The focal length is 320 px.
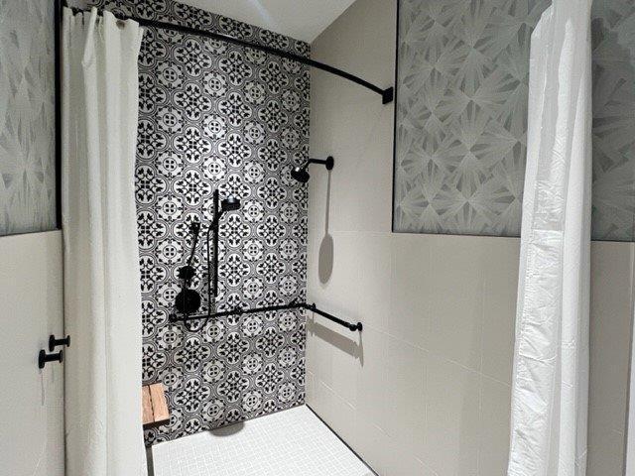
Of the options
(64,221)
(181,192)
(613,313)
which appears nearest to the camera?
(613,313)

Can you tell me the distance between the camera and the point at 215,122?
1.78m

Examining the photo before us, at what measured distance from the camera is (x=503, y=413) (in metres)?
1.00

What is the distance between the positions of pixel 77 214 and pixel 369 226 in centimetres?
115

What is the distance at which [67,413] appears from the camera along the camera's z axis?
104 centimetres

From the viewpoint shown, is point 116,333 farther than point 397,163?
No

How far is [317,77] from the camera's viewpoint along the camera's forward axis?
197 cm

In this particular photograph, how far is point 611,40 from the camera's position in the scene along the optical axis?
2.59 ft

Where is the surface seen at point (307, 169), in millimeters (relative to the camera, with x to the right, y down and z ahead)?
(-66, -436, 2039)

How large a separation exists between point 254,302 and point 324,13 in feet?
5.49

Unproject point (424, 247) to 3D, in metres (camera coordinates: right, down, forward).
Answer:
(0.42, 0.04, 1.28)

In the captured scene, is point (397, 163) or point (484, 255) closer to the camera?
point (484, 255)

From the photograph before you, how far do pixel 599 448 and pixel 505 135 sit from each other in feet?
2.88

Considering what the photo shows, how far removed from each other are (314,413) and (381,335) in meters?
0.89

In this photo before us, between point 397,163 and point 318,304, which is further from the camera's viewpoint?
point 318,304

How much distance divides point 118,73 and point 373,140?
3.45 feet

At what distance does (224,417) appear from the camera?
1869 mm

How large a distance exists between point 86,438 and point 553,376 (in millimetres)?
1338

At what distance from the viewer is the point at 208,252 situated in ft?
5.66

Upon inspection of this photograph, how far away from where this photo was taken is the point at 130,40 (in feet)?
3.59

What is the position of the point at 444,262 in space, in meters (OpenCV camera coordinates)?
(0.47, 0.09, 1.20)

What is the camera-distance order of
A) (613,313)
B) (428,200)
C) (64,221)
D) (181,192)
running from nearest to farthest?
1. (613,313)
2. (64,221)
3. (428,200)
4. (181,192)

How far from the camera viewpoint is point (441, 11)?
4.05 ft
